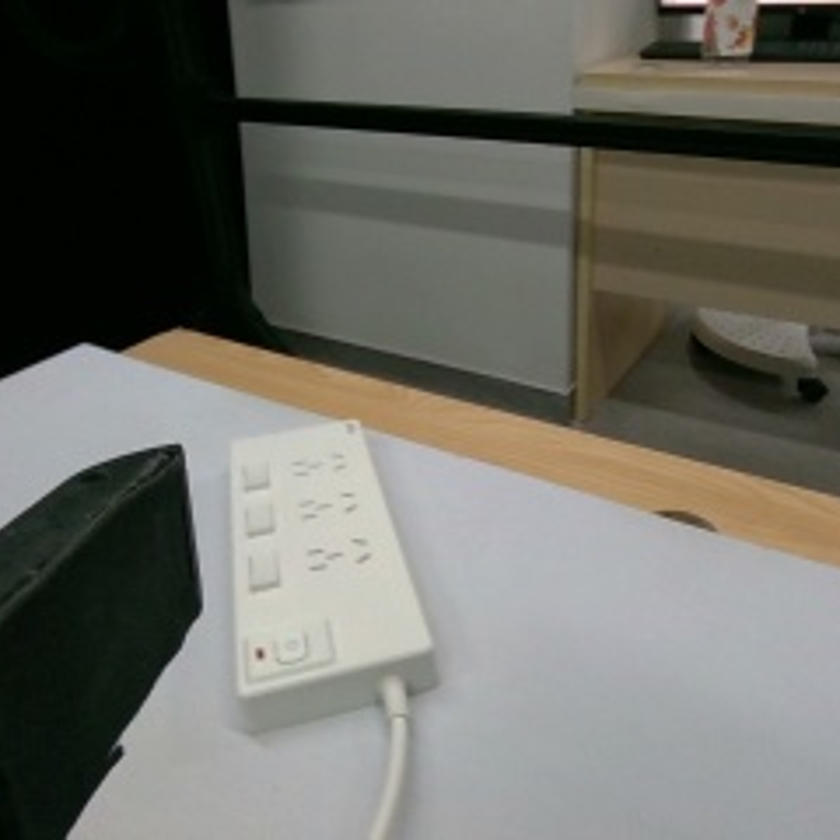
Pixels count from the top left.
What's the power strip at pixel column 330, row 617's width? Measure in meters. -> Maybe 0.082 m.
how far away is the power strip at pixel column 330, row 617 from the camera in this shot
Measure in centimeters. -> About 35.3 cm.
